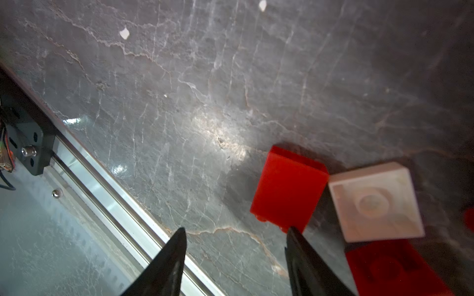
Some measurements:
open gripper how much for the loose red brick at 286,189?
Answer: Something like 0.03 m.
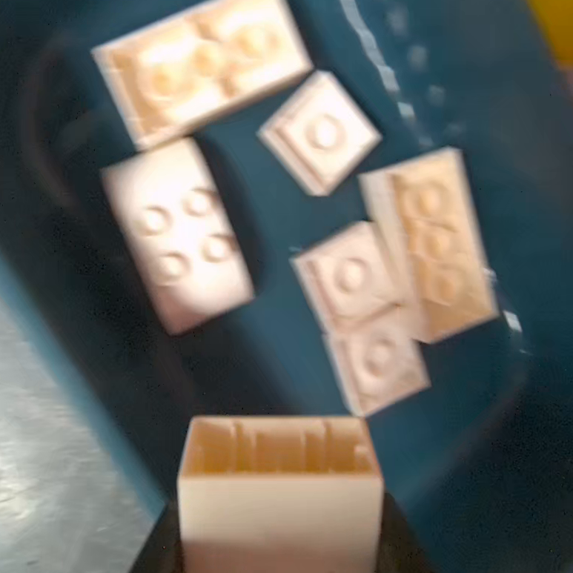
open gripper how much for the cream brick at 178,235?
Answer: Something like 0.03 m.
